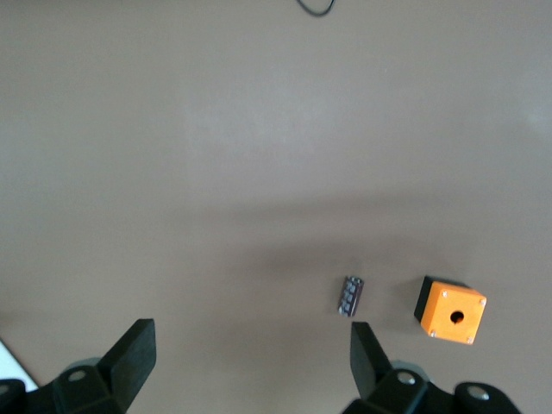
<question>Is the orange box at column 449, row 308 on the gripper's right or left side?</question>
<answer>right</answer>
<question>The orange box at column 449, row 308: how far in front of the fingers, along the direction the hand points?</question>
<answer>12.7in</answer>
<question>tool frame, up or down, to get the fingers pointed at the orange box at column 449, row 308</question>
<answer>down</answer>
